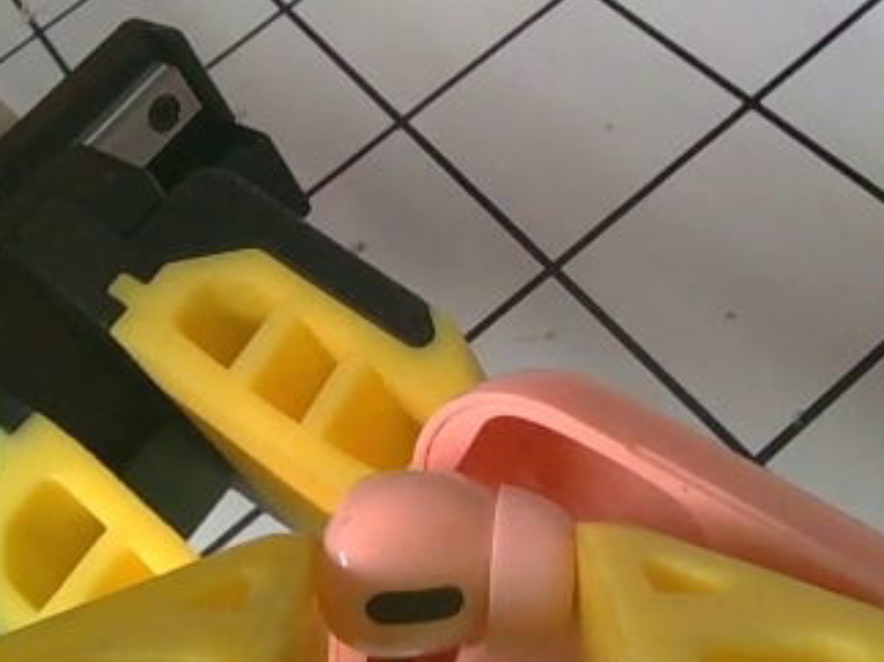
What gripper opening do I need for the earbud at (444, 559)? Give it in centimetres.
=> 1.3
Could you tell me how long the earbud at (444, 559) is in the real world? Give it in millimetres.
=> 19
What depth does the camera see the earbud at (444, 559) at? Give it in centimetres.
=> 8.3
